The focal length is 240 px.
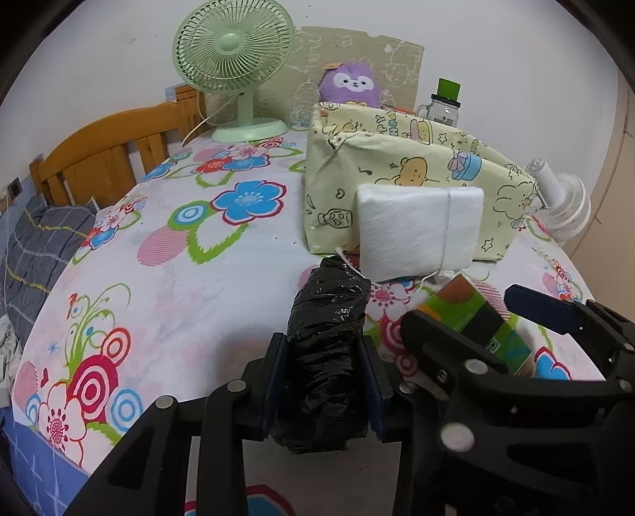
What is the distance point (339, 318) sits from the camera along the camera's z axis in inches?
4.75

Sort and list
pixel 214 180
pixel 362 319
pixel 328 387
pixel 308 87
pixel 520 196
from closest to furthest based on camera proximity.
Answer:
pixel 328 387, pixel 362 319, pixel 520 196, pixel 214 180, pixel 308 87

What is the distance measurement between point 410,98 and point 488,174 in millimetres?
560

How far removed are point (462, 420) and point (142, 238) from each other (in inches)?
10.98

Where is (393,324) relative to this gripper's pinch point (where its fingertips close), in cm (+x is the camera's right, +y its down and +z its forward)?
(4.9, -0.4, 2.5)

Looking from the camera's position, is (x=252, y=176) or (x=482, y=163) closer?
(x=482, y=163)

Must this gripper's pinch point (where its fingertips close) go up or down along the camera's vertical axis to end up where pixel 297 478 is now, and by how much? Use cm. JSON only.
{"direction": "down", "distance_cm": 6.3}

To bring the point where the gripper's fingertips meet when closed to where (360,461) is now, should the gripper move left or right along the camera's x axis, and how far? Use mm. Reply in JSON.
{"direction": "right", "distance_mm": 21}

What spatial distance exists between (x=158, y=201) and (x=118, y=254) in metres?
0.099

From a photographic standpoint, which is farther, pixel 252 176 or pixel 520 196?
pixel 252 176

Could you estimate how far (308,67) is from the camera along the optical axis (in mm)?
441

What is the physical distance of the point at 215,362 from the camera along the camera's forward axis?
12.9 centimetres

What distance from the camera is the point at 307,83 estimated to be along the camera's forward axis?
47.6cm

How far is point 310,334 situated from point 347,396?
39 millimetres

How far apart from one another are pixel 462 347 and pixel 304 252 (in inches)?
5.82

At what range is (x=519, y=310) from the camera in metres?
0.119

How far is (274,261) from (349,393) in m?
0.126

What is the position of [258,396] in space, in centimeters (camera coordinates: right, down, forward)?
(-2.0, 3.9, 7.2)

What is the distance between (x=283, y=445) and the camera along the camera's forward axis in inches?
3.42

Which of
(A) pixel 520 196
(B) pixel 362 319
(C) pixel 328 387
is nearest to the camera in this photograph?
(C) pixel 328 387

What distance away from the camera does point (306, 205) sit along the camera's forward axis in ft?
0.538

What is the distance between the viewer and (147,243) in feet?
0.643

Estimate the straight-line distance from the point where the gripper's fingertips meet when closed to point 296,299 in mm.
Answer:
28

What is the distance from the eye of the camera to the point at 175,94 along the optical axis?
41.9 centimetres

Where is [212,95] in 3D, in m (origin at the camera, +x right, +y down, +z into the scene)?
(-0.284, -0.479, 0.463)

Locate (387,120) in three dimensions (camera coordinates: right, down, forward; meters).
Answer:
(0.079, -0.183, 0.234)

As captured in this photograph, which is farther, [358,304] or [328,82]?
[328,82]
